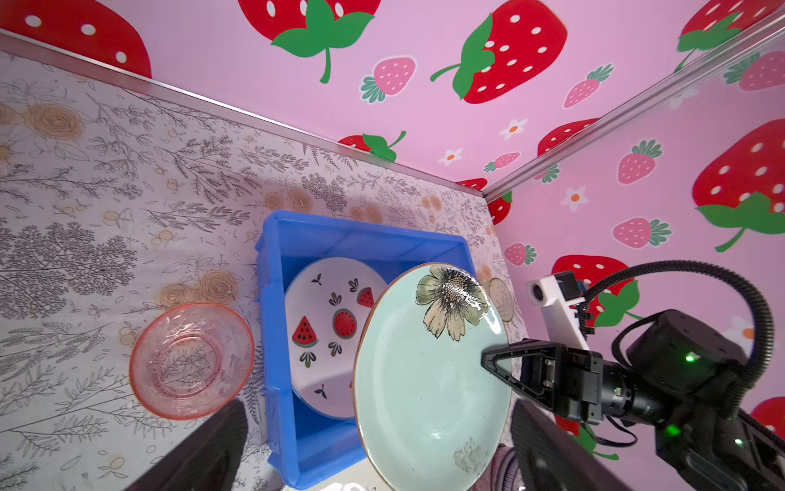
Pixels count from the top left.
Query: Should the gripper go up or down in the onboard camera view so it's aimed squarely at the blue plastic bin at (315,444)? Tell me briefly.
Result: Needs to go down.
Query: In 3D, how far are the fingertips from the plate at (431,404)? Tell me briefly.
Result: About 7.9 in.
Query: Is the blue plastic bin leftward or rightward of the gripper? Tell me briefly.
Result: Easy: left.
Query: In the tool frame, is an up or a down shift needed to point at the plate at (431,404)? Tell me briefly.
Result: It's down.
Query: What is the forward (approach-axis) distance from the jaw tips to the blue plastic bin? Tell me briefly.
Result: Approx. 4.8 in.
